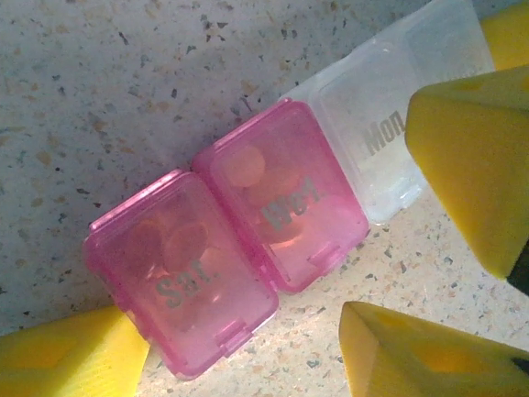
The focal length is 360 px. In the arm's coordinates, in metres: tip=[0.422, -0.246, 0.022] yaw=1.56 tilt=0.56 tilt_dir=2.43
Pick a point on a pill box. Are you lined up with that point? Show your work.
Pill box: pixel (245, 244)
Spot straight below the gripper: (240, 319)
Error right in the picture ≈ -0.003 m
Error up in the picture ≈ 0.023 m
Picture right, in the arm's axes = (cos(yaw), sin(yaw)) = (cos(1.56), sin(1.56)) = (0.011, 1.000)
Picture up, in the arm's axes = (-sin(yaw), cos(yaw)) = (-1.000, 0.011)
Move = error right × picture right + error up × picture up = -0.003 × (0.011, 1.000) + 0.023 × (-1.000, 0.011) = (-0.023, -0.003) m
Target = tip + move = (0.422, -0.246) + (-0.023, -0.003) = (0.399, -0.249) m
Distance to move = √((-0.023)² + (-0.003)²) = 0.023 m
Lined up (within 0.02 m)? 0.023 ≥ 0.02, so no
